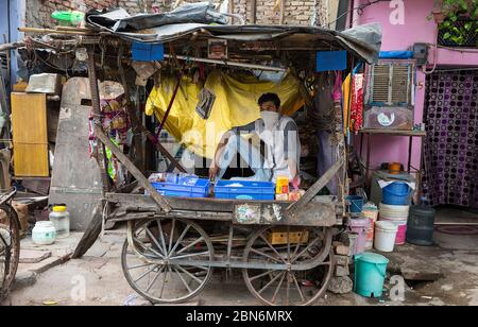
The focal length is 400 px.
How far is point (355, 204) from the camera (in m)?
6.227
